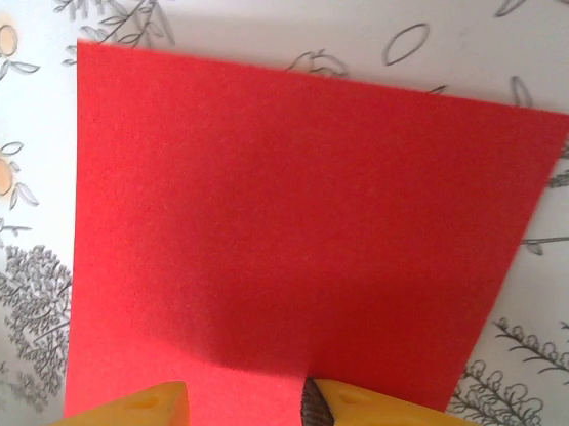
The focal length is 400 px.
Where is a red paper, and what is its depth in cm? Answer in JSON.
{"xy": [283, 225], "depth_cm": 8.8}
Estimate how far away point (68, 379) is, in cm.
13.5
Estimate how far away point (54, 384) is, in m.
0.151
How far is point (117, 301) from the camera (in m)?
0.115
